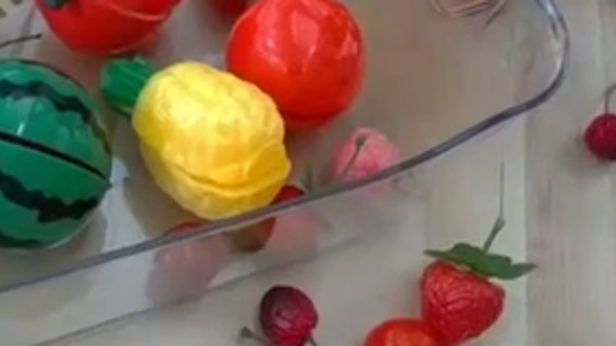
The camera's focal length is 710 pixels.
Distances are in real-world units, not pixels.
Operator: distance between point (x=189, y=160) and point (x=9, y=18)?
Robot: Around 4.5 in, point to point.
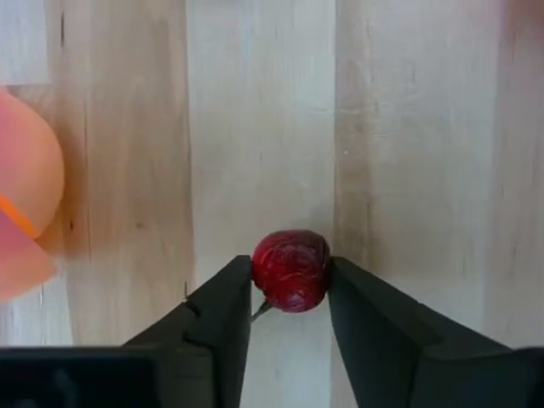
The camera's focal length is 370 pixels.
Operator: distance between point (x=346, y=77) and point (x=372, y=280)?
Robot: Around 2.3 in, point to point.
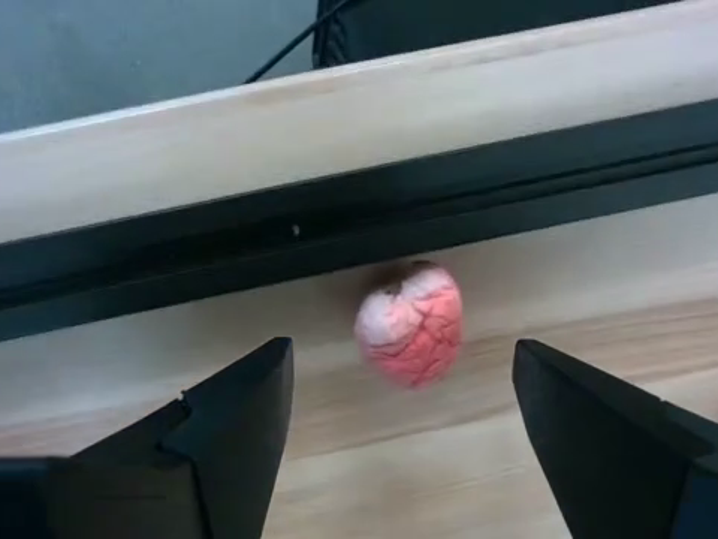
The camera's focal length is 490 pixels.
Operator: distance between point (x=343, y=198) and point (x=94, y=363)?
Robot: Around 2.9 in, point to point.
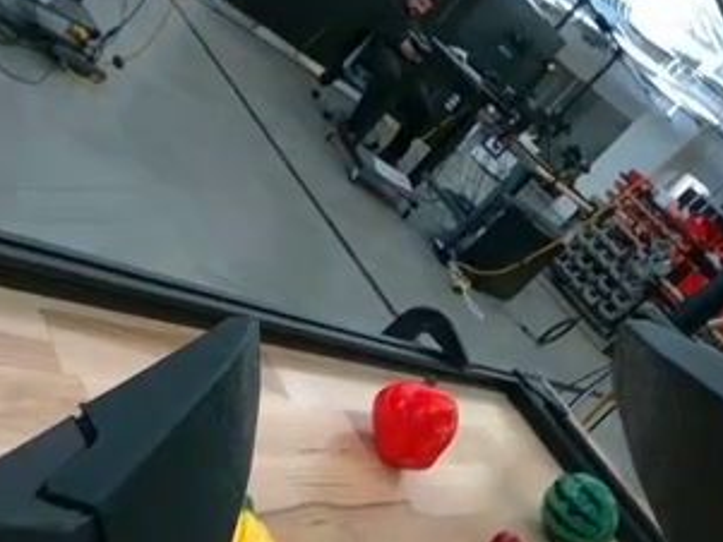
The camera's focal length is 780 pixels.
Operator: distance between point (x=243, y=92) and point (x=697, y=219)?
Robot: Around 99.4 in, point to point.
